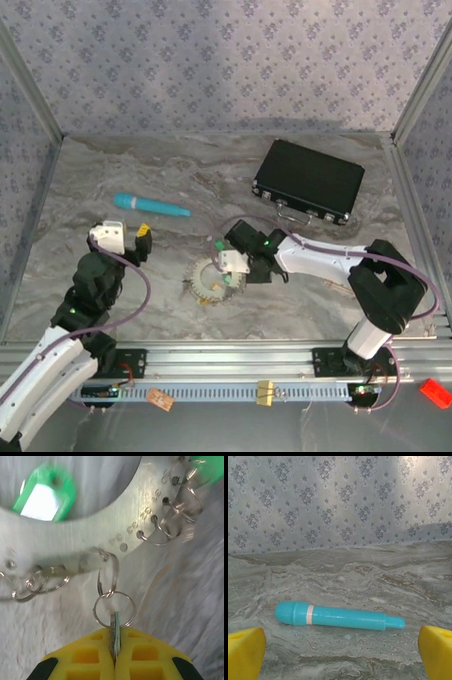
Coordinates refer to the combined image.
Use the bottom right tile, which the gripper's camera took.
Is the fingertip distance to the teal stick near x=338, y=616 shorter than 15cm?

No.

